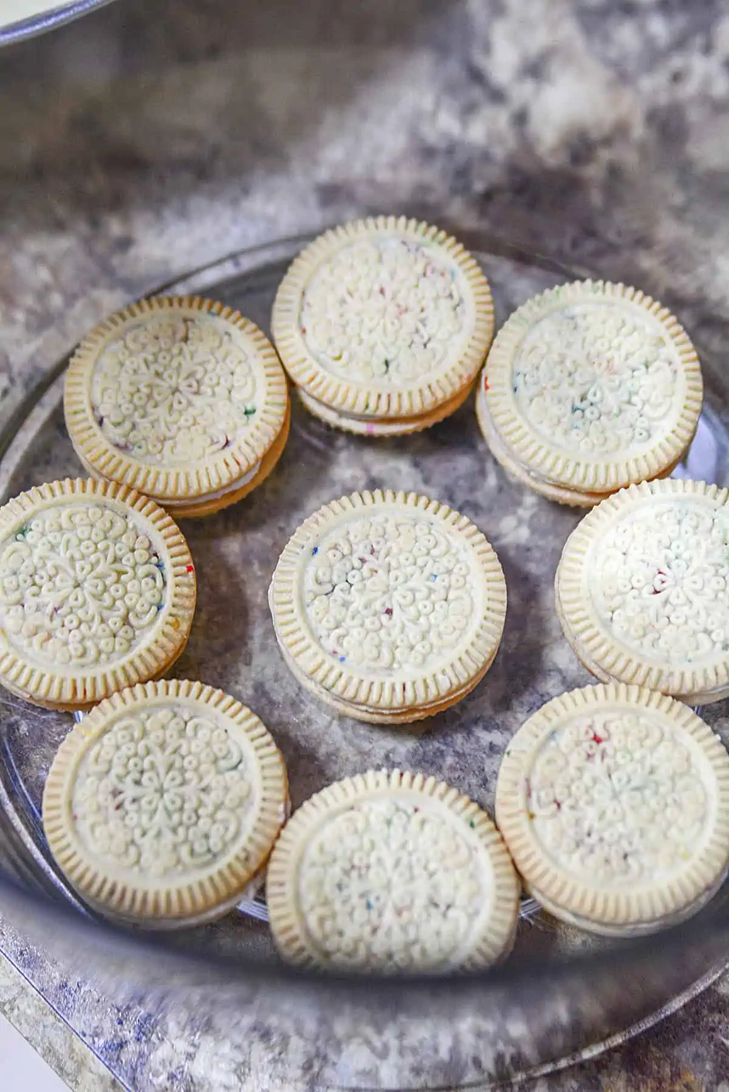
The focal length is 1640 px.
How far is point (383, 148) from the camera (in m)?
0.362
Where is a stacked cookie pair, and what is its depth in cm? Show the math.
Position in the image: (590, 392)
Endpoints: (494, 455), (684, 331)
Apparent size = √((684 - 494)² + (455 - 331)²) = 227 px
Real size ≈ 4.7 cm
Depth = focal length × real size / apparent size = 1640 × 4.7 / 227 = 34.0 cm
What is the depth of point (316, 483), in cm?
34.6
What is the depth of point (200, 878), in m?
0.298
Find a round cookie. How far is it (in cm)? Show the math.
Position in the image: (390, 879)
Endpoints: (268, 870), (517, 888)
Apparent size = √((517 - 268)² + (888 - 870)²) = 250 px
Real size ≈ 4.5 cm
Depth = focal length × real size / apparent size = 1640 × 4.5 / 250 = 29.5 cm
